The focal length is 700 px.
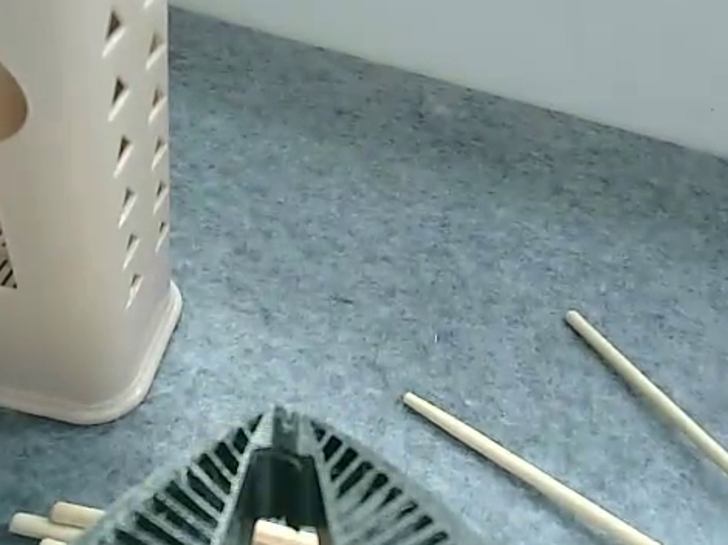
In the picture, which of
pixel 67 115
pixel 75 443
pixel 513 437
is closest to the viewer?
pixel 67 115

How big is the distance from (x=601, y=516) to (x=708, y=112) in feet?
0.96

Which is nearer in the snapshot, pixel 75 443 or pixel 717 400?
pixel 75 443

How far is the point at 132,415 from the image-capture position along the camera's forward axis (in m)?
0.23

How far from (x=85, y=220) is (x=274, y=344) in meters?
0.10

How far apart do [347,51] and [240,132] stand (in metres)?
0.13

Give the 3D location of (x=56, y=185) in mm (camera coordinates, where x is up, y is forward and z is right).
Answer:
(20, 161, -72)

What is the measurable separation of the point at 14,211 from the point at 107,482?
0.09 m

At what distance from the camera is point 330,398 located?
0.809ft

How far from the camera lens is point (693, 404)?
275 mm

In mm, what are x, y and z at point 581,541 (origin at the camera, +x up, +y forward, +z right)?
(-85, 223, 69)

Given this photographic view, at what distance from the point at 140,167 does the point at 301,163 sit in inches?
6.61

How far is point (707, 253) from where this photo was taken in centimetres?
35.2

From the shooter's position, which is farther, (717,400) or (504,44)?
(504,44)

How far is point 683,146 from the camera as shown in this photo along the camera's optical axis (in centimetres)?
43.2

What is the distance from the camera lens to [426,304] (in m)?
0.29

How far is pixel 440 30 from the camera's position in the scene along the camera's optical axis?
434mm

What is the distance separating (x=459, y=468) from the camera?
23.5cm

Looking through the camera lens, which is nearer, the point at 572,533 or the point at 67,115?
the point at 67,115

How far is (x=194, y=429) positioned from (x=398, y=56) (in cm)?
30.2

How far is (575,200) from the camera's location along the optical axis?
36.8 cm

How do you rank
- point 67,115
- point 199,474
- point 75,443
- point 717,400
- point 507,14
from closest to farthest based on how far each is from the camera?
point 199,474 → point 67,115 → point 75,443 → point 717,400 → point 507,14

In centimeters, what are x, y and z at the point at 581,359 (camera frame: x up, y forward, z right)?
(-3.5, 28.2, 8.7)
